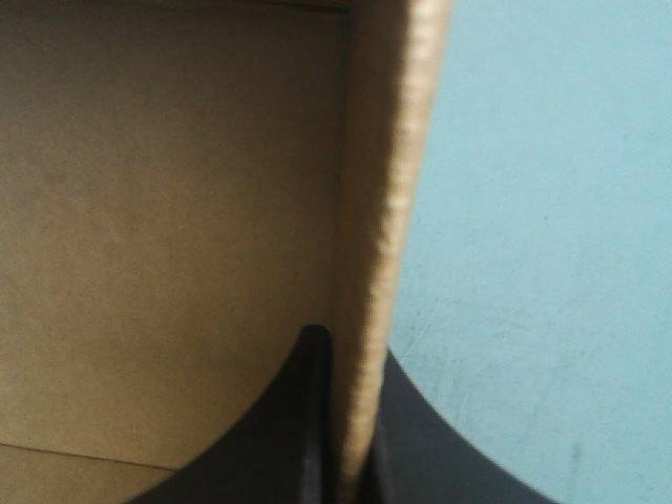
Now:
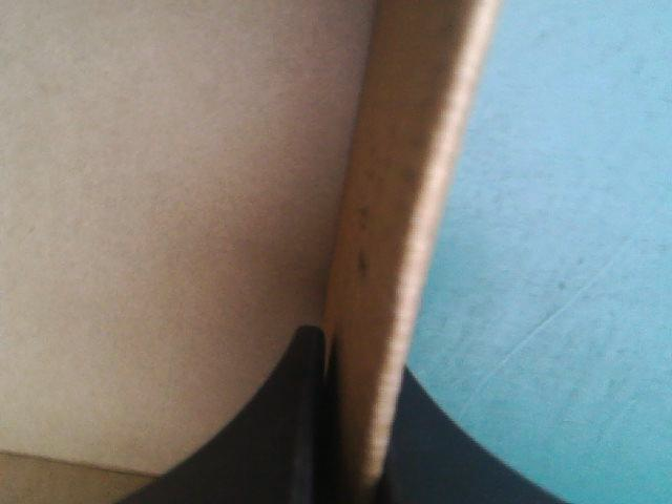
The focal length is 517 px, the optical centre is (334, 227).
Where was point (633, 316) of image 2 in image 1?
[469, 348]
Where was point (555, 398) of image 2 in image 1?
[439, 400]
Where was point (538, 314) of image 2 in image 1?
[420, 352]
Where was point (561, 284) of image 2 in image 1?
[428, 334]
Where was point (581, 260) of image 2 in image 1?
[436, 321]
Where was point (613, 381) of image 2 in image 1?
[468, 387]
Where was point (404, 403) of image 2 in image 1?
on the gripper
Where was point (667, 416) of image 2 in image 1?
[503, 405]
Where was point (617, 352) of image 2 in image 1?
[466, 369]
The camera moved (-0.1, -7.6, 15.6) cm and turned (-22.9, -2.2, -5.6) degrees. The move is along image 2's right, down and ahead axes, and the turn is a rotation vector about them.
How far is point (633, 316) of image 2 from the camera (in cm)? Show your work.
Same point in image 1: (469, 348)
Lens distortion: small
Without the rotation = (469, 348) rotated by (22.9, 2.2, 5.6) degrees = (486, 152)
Disparity in y = 152 − 316 = -164 px
Pixels from centre = 152 − 227 = -75 px
Depth = (focal length × move down − pixels from centre × move ahead) / disparity = (517 × (-7.6) − (-75) × 15.6) / (-164) = (-3929.2 − (-1170)) / (-164) = -2759.2 / (-164) = 16.8 cm
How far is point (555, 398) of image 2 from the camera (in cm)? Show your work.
Same point in image 1: (439, 400)
Lens distortion: small
Without the rotation = (439, 400) rotated by (22.9, 2.2, 5.6) degrees = (447, 198)
Disparity in y = 198 − 398 = -200 px
Pixels from centre = 198 − 227 = -29 px
Depth = (focal length × move down − pixels from centre × move ahead) / disparity = (517 × (-7.6) − (-29) × 15.6) / (-200) = (-3929.2 − (-452.4)) / (-200) = -3476.8 / (-200) = 17.4 cm
